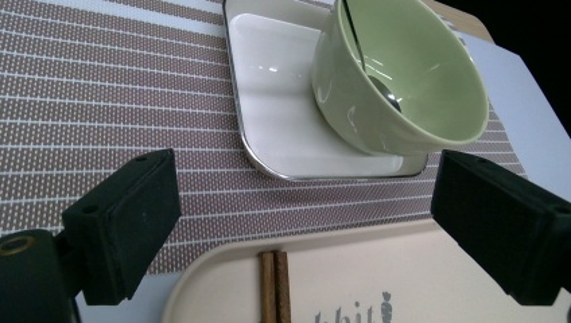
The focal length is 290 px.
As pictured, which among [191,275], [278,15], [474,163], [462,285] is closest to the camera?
[474,163]

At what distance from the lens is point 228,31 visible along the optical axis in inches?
7.47

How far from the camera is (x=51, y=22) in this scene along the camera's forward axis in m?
0.15

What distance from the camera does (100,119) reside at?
0.478 ft

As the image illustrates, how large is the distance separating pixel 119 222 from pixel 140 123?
4.19 inches

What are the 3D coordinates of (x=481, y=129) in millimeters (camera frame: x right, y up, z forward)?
(116, 19, 172)

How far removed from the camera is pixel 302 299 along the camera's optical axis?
6.02 inches

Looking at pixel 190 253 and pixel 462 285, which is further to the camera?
pixel 462 285

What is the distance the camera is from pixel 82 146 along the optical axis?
137mm

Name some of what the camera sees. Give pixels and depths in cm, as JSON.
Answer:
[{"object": "small square white plate", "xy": [283, 109], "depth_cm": 19.9}, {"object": "pale green bowl", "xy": [406, 88], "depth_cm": 23.6}]

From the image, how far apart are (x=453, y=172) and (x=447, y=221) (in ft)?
0.05

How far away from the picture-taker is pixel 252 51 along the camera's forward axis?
0.21 m

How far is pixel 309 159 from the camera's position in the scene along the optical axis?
19.2 centimetres

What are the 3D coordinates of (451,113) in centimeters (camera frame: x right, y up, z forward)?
(11.6, 3.3, 20.2)

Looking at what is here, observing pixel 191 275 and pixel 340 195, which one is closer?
pixel 191 275

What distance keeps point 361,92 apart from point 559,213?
10.1 centimetres

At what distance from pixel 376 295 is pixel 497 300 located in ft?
0.38

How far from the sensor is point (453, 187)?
3.45 inches
